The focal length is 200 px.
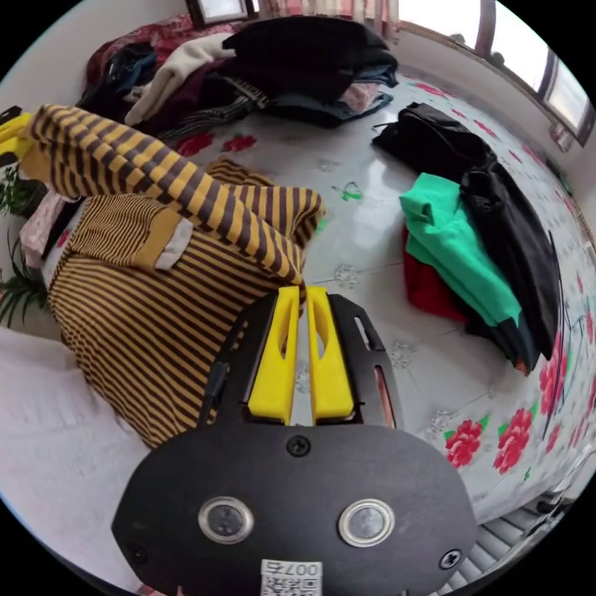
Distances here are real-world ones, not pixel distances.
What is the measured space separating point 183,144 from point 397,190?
470 mm

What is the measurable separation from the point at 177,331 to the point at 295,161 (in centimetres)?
30.5

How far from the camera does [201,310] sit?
20.3 centimetres

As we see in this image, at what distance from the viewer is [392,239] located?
22.8cm

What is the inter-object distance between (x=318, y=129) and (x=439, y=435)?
1.740ft

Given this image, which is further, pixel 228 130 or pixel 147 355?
pixel 228 130

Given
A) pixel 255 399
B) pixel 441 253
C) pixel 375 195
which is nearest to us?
pixel 255 399

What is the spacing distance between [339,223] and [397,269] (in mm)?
91

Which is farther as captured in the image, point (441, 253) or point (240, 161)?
point (240, 161)

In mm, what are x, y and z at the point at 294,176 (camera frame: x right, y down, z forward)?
(-4, -184, 268)

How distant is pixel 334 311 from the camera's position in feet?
0.315

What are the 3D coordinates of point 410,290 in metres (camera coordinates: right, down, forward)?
(0.119, -0.007, 0.192)

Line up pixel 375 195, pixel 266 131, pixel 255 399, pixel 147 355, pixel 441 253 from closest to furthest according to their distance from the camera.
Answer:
pixel 255 399, pixel 441 253, pixel 147 355, pixel 375 195, pixel 266 131

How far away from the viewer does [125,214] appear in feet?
0.852

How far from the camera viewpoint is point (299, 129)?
0.314 meters

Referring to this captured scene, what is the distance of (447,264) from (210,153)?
43.3 centimetres

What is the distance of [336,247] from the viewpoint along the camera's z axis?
22.6cm

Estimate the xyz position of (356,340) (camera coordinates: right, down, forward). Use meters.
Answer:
(0.025, 0.018, 0.081)

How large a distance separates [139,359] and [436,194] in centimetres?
42.6

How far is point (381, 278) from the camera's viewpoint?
0.213 metres

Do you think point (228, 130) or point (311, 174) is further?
point (228, 130)

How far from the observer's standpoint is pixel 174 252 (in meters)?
0.223

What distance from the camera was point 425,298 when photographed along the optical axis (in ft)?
0.602
